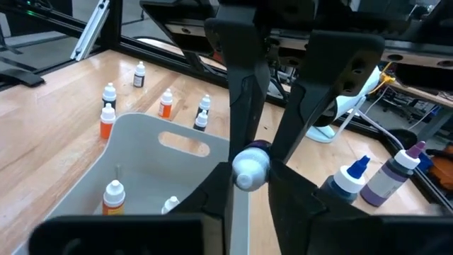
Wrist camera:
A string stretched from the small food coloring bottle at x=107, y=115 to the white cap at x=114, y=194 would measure 127 millimetres.
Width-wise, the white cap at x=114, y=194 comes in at 17 millimetres.
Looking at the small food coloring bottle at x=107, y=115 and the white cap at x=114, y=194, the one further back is the small food coloring bottle.
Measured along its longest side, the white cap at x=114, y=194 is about 24 millimetres.
